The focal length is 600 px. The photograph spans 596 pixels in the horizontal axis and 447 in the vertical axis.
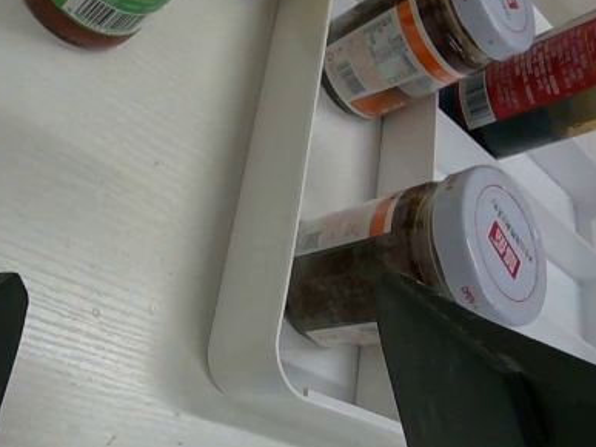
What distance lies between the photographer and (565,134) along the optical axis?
1.220 feet

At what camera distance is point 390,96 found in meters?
0.329

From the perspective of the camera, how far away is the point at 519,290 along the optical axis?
0.765 feet

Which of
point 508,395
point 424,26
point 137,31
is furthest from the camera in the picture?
point 424,26

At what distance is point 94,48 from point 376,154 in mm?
182

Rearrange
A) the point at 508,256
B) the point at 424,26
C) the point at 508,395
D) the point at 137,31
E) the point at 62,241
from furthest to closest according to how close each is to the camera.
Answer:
the point at 424,26 → the point at 137,31 → the point at 508,256 → the point at 62,241 → the point at 508,395

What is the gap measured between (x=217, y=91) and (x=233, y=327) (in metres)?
0.115

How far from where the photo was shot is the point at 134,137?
244 millimetres

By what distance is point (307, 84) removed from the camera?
27.3 centimetres

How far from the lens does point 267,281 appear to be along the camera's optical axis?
233 millimetres

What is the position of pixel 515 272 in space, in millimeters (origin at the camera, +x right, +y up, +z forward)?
(80, -18, 235)

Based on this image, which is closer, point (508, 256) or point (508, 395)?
point (508, 395)

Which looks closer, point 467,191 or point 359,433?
point 467,191

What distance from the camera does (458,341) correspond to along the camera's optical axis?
0.338 ft

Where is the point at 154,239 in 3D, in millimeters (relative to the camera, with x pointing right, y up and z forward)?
(-58, -7, 240)

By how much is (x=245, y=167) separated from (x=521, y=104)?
0.583ft

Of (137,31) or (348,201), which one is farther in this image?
(348,201)

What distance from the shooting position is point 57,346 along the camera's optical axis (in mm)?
200

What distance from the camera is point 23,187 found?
0.670 feet

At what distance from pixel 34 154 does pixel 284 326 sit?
0.133 meters

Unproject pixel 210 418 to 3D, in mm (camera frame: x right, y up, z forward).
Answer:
(-35, -78, 238)

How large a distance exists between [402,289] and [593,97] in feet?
0.871

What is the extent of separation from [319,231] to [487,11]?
0.404 feet
